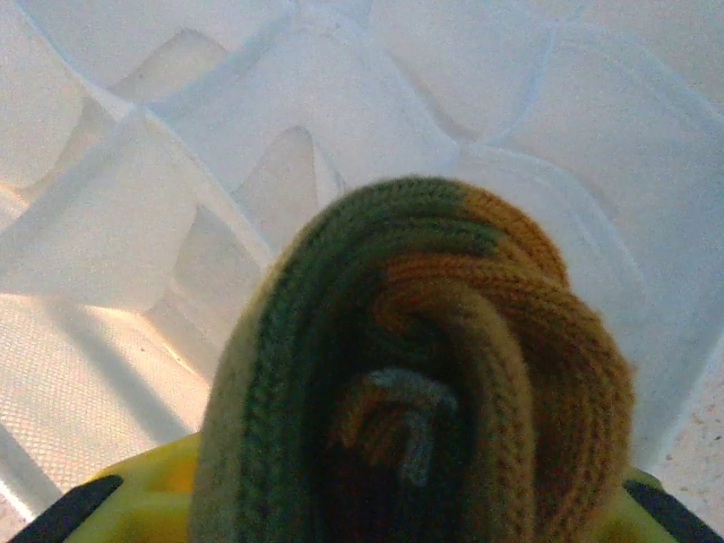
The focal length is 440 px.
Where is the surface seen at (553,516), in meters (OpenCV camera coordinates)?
(0.025, 0.032, 0.057)

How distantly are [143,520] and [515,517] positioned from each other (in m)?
0.048

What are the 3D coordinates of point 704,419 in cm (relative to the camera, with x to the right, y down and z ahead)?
(16.3, 7.0, 20.7)

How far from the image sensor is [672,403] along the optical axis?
0.207 metres

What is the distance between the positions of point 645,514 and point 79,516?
2.82 inches

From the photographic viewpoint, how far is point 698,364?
0.209 metres

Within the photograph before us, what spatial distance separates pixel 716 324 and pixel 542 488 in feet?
0.728

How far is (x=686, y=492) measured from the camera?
19.8 centimetres

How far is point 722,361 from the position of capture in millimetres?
215

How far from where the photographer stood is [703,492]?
0.653 feet

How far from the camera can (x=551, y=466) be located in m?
0.055

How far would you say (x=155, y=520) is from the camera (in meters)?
0.058

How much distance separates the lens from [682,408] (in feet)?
0.681
